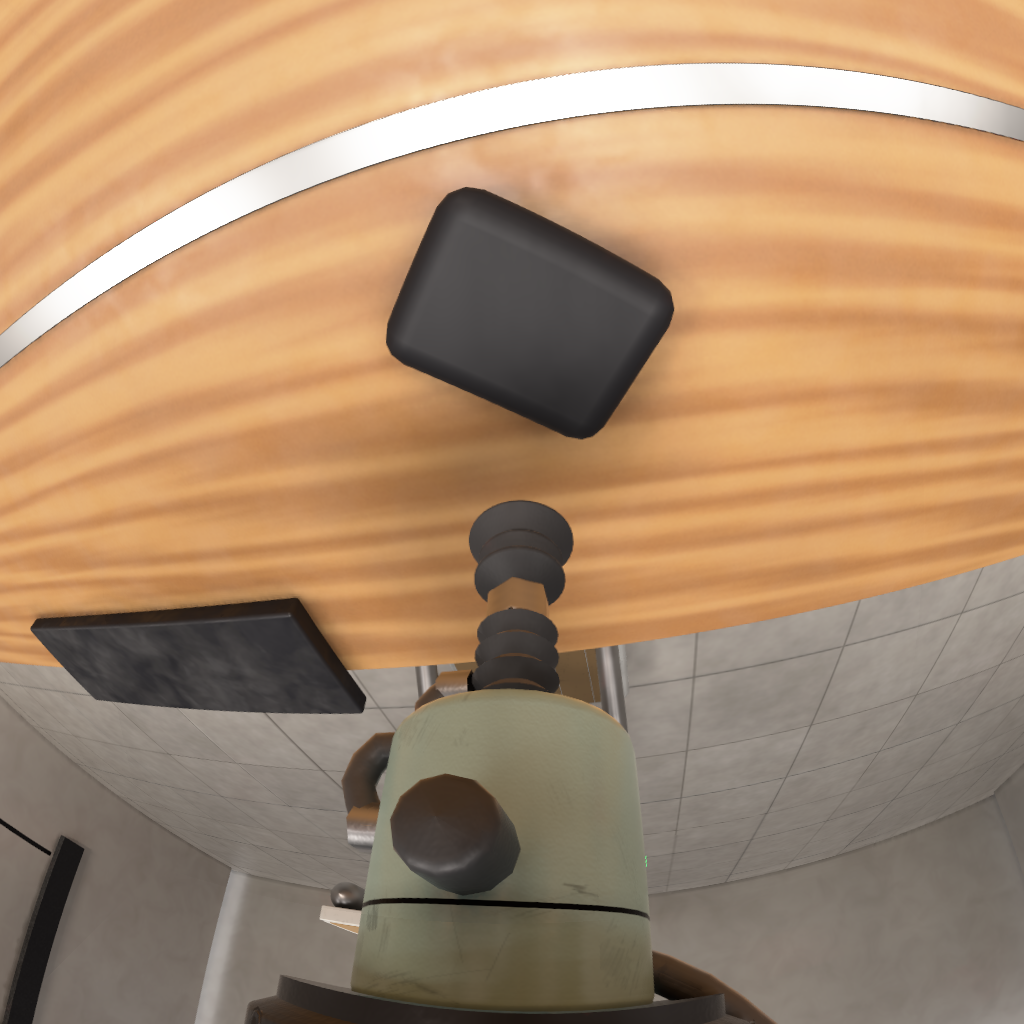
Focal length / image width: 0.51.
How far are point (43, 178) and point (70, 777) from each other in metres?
5.353

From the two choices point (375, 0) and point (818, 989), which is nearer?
point (375, 0)

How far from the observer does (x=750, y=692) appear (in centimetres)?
180.2

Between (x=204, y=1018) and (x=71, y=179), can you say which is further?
(x=204, y=1018)

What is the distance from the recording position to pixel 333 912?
1.902 feet

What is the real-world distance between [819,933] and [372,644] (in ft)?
18.303

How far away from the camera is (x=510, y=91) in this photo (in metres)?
0.194

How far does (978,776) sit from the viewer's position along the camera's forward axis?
113.10 inches

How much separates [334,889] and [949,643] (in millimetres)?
2399

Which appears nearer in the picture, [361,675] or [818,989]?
[361,675]

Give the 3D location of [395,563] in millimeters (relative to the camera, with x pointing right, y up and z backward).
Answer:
(-86, -38, -380)

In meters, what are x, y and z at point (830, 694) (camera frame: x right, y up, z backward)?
(1.343, -0.769, -1.837)

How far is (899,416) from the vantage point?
0.287 meters

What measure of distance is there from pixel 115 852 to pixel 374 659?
5594 millimetres

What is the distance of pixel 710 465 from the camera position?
1.049 feet

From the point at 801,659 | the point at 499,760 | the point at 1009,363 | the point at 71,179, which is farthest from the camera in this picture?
the point at 801,659

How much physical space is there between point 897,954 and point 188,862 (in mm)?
7329

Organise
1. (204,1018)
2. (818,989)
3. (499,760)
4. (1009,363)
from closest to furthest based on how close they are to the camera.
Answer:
(499,760)
(1009,363)
(818,989)
(204,1018)

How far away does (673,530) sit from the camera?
0.352 m

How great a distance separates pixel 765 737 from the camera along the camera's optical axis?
203.3 centimetres

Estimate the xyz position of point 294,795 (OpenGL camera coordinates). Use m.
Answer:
(-1.313, -1.712, -2.660)

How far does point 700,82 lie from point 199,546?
1.534 feet

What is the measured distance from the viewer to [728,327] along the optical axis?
0.265m
